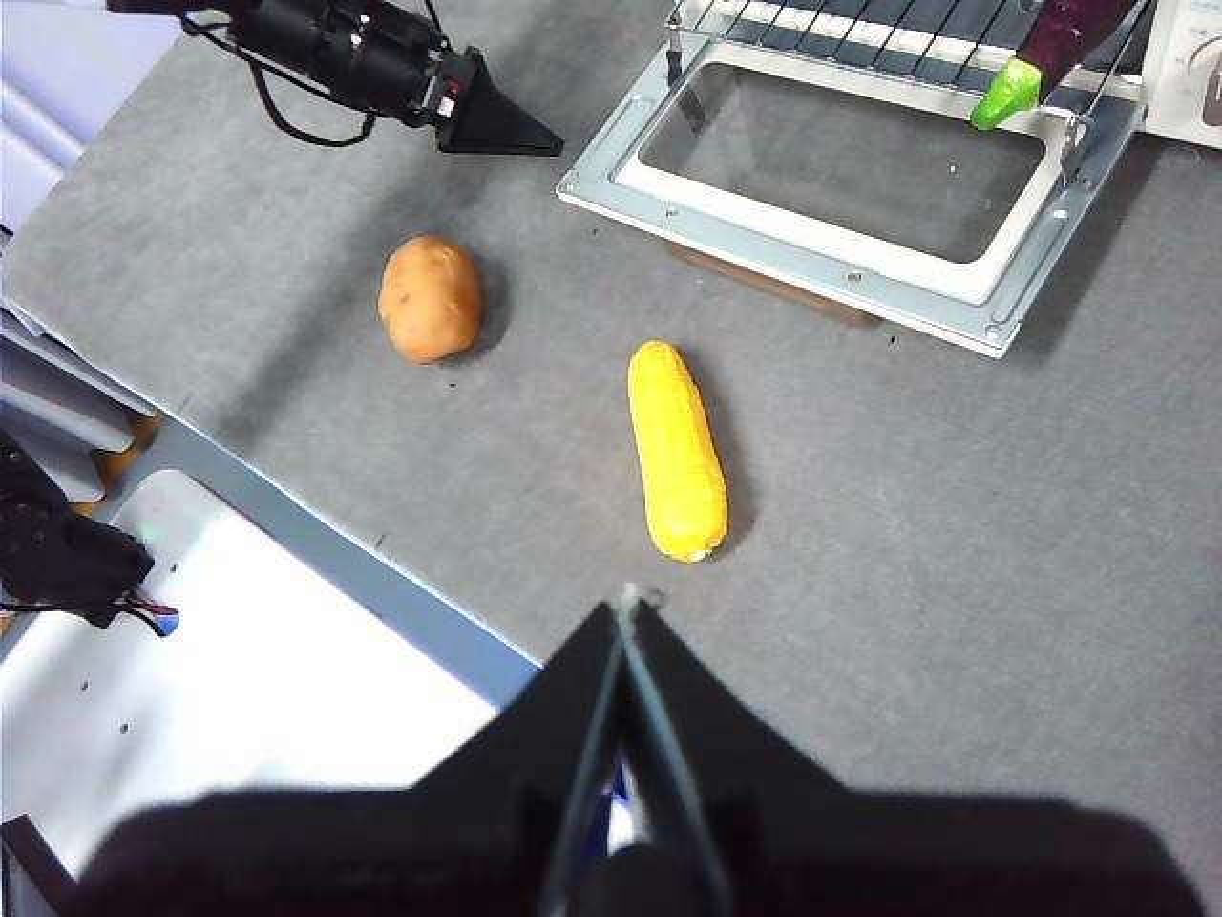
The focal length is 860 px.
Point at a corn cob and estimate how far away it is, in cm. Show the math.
Pixel: (680, 469)
Endpoints: (639, 455), (711, 445)
Size in pixels = √((711 - 639)² + (455 - 445)²) = 73 px
Actual size ≈ 3.9 cm
Depth = focal length · actual size / size in pixels = 860 · 3.9 / 73 = 45.9 cm
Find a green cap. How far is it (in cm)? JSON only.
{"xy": [1012, 94], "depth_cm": 40.9}
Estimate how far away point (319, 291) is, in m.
0.650
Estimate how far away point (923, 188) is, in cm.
52.1
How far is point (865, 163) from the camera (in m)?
0.541
